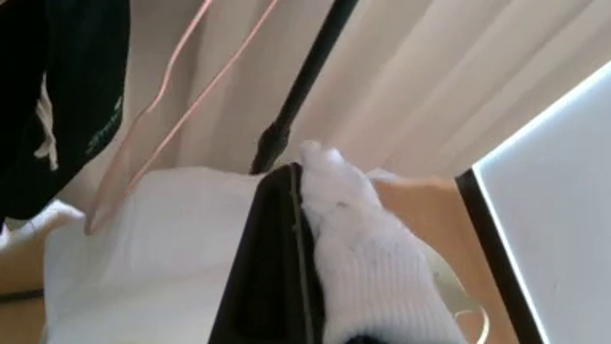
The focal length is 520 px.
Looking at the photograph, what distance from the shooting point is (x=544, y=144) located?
4.973 ft

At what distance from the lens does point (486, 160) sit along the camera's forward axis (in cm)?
172.6

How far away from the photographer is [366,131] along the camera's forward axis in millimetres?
1358

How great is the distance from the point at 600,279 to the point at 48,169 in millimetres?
1342

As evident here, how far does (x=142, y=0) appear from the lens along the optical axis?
0.780 meters

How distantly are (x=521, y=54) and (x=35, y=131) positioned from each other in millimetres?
1042

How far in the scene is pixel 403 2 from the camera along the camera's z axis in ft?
3.126

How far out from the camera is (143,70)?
91.6 cm

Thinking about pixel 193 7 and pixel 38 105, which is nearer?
pixel 38 105

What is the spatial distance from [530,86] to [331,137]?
50.6cm

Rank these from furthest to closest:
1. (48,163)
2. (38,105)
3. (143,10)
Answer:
(143,10) → (48,163) → (38,105)

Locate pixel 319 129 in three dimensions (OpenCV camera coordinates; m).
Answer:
(0.029, -0.102, 1.297)

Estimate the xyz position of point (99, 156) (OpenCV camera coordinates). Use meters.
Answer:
(-0.438, -0.033, 1.088)

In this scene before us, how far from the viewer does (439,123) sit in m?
1.429

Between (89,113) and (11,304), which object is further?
(11,304)

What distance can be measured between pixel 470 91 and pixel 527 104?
0.787 feet

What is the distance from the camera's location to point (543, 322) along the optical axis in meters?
1.562

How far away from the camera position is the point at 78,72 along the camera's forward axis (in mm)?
568

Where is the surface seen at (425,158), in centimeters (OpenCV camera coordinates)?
(35.8, -4.0, 162.8)

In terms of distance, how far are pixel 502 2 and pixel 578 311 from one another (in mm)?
896

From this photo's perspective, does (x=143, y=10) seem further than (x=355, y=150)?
No

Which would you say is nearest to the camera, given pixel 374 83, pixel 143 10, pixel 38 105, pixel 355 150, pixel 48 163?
pixel 38 105

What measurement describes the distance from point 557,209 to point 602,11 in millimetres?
562
